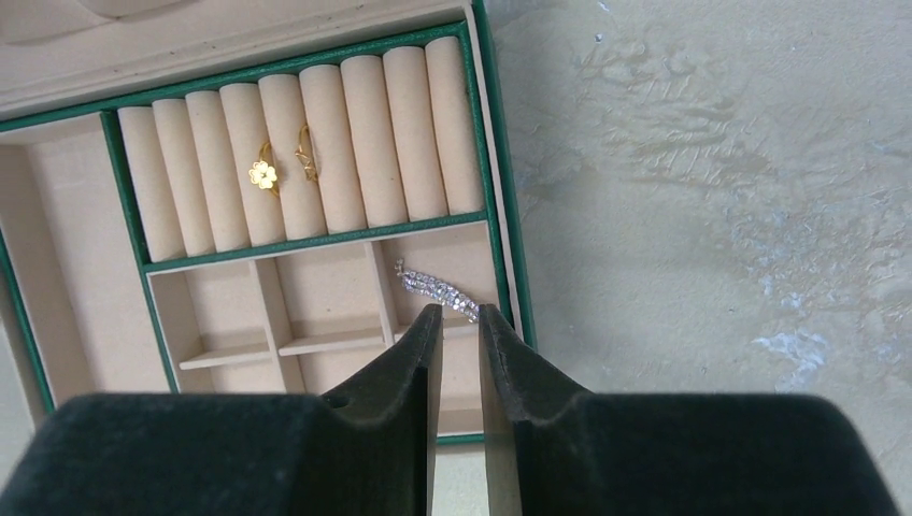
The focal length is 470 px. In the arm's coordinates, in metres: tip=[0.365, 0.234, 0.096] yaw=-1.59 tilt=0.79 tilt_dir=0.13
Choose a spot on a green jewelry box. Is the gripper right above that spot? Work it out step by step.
Green jewelry box: pixel (264, 317)
Spot straight below the gripper: (474, 293)
Offset right in the image ≈ -0.085 m
Offset up in the image ≈ -0.011 m
Image right, in the arm's axes = (cos(yaw), sin(yaw)) = (cos(-1.59), sin(-1.59)) = (-0.019, -1.000)
Image up, in the arm's axes = (-sin(yaw), cos(yaw)) = (1.000, -0.019)
Move = offset right × image right + offset up × image up = -0.085 × (-0.019, -1.000) + (-0.011) × (1.000, -0.019) = (-0.009, 0.085) m
New position = tip + move = (0.365, 0.234) + (-0.009, 0.085) = (0.356, 0.319) m
Distance to move = √((-0.009)² + 0.085²) = 0.085 m
Lined up (within 0.02 m)? 0.085 ≥ 0.02, so no
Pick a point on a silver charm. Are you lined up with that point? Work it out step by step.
Silver charm: pixel (419, 284)
Spot straight below the gripper: (474, 293)
Offset right in the image ≈ -0.022 m
Offset up in the image ≈ 0.003 m
Image right, in the arm's axes = (cos(yaw), sin(yaw)) = (cos(-1.59), sin(-1.59)) = (-0.019, -1.000)
Image up, in the arm's axes = (-sin(yaw), cos(yaw)) = (1.000, -0.019)
Move = offset right × image right + offset up × image up = -0.022 × (-0.019, -1.000) + 0.003 × (1.000, -0.019) = (0.003, 0.022) m
New position = tip + move = (0.365, 0.234) + (0.003, 0.022) = (0.368, 0.256) m
Distance to move = √(0.003² + 0.022²) = 0.022 m
Lined up (within 0.02 m)? 0.022 ≥ 0.02, so no
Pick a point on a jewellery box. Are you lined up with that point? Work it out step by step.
Jewellery box: pixel (216, 212)
Spot straight below the gripper: (474, 293)
Offset right in the image ≈ -0.103 m
Offset up in the image ≈ 0.032 m
Image right, in the arm's axes = (cos(yaw), sin(yaw)) = (cos(-1.59), sin(-1.59)) = (-0.019, -1.000)
Image up, in the arm's axes = (-sin(yaw), cos(yaw)) = (1.000, -0.019)
Move = offset right × image right + offset up × image up = -0.103 × (-0.019, -1.000) + 0.032 × (1.000, -0.019) = (0.034, 0.102) m
New position = tip + move = (0.365, 0.234) + (0.034, 0.102) = (0.399, 0.336) m
Distance to move = √(0.034² + 0.102²) = 0.108 m
Lined up (within 0.02 m)? 0.108 ≥ 0.02, so no
